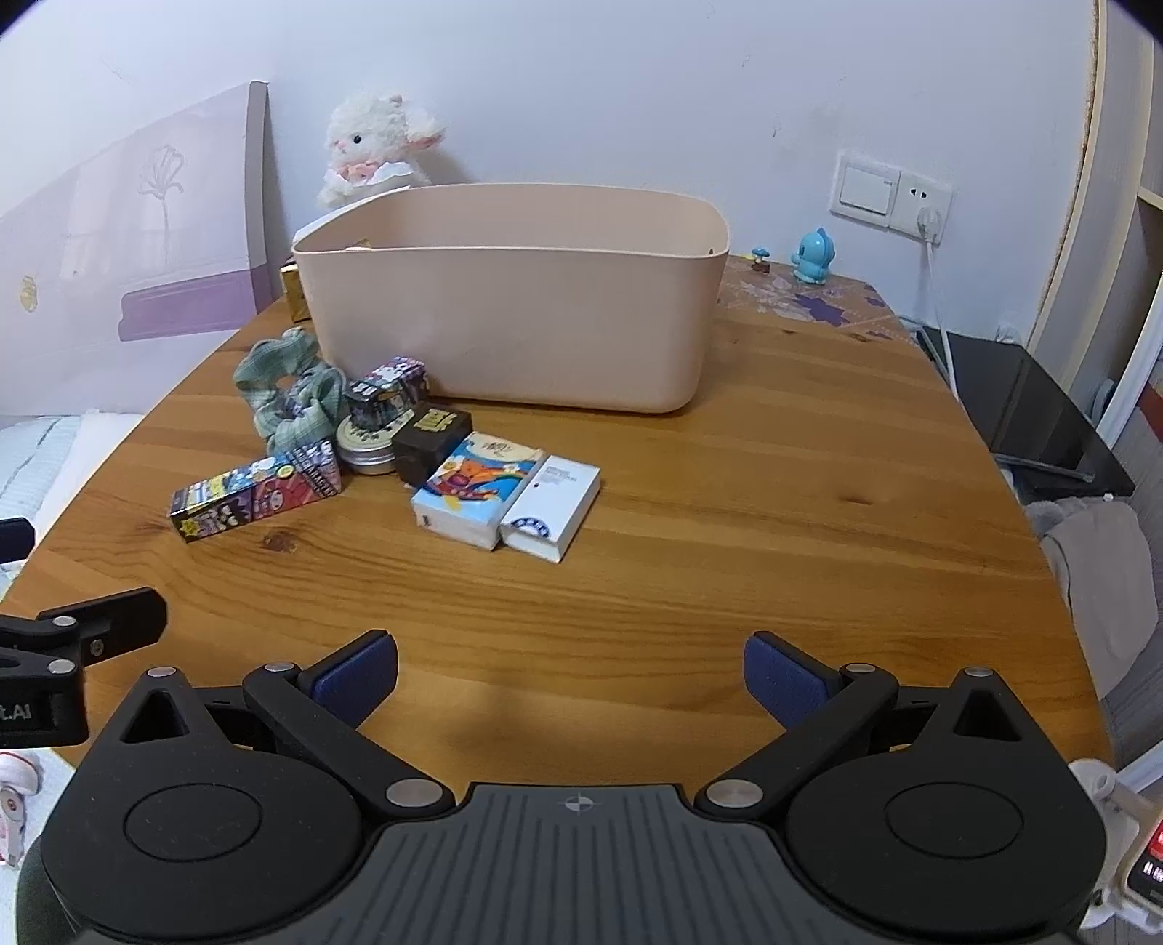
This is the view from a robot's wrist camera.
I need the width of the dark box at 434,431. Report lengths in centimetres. It's about 4.9 cm across.
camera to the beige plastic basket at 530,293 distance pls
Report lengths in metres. Its depth is about 0.298 m.
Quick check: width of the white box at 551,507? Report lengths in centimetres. Probably around 3.6 cm.
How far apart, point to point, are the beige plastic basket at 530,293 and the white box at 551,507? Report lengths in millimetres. About 127 mm.
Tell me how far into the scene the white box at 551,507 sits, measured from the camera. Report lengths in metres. It's roughly 0.284 m from the lens.
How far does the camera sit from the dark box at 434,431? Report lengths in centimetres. It's roughly 30.2 cm from the lens.
